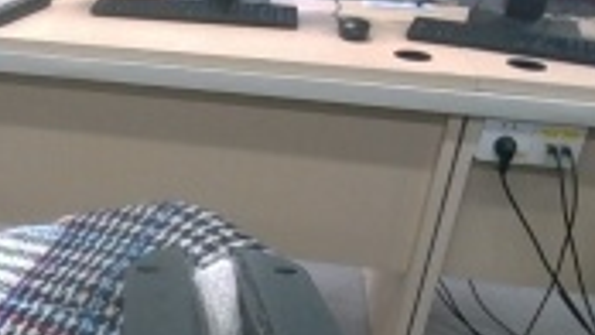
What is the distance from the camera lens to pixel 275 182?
1487 mm

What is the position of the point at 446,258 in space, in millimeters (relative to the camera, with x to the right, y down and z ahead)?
(285, 184, 1559)

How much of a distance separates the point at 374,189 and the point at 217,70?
1.253ft

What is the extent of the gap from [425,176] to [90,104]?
0.650 metres

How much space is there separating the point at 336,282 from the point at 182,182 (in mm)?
798

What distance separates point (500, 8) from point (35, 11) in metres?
1.023

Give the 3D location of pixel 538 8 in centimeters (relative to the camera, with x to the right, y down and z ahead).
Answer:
(49.5, -33.0, 177.8)

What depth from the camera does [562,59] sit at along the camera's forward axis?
1548 millimetres

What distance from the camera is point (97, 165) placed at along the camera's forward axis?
1469mm

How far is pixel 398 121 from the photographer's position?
1.440 m

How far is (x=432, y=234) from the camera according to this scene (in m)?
1.530

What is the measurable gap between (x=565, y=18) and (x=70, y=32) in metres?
1.070

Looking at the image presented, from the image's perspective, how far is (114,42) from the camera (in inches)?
55.12

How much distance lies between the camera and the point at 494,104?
1.405m

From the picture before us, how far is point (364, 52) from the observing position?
1.487 meters

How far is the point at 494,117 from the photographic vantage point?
4.644 ft

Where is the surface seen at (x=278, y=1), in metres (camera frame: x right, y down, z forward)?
(-0.053, -0.369, 1.759)

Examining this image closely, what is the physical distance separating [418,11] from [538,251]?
0.592 m
